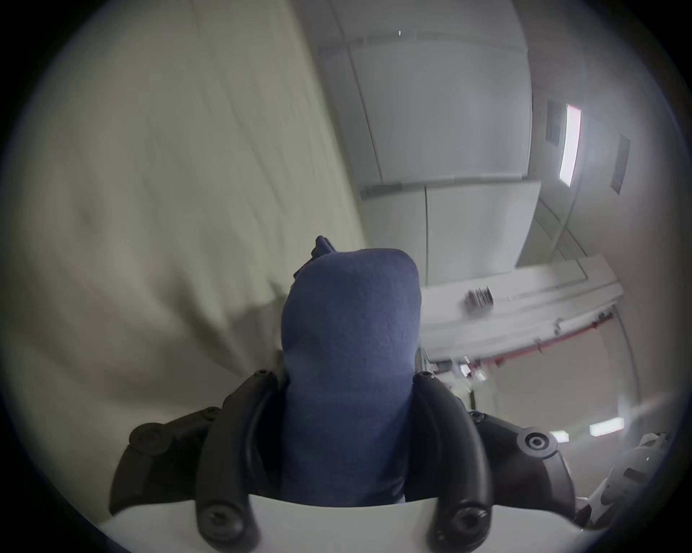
The z-distance from the camera to the surface at column 191, row 267 is 113 mm.
The estimated distance from the surface at column 470, row 137 to the surface at column 180, row 264 is 1594 mm.
The depth of the surface at column 180, row 264 is 104 mm.
The distance from the camera to the surface at column 491, row 344 is 2390 mm.
The camera sees the surface at column 289, row 122 at a depth of 257 mm.
The distance separating the surface at column 522, row 287 and the surface at column 491, row 344 is roughly 1044 mm.
The distance between the camera and the surface at column 239, row 322 comes out to 154 mm.
